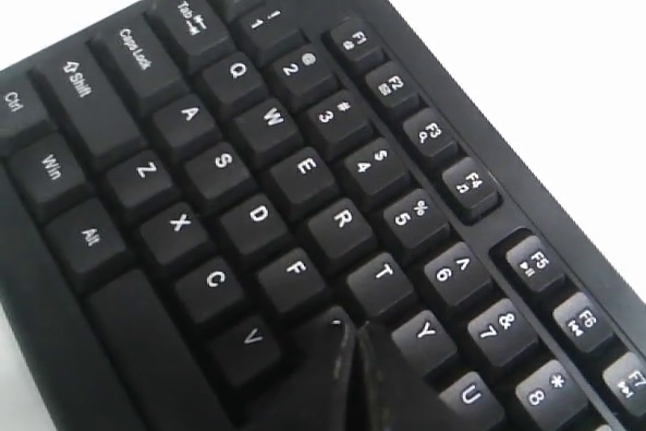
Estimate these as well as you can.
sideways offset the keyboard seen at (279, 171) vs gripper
Left 2 cm.
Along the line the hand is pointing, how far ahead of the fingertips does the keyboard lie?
Around 5 cm.
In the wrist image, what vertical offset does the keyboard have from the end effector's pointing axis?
Up 4 cm.
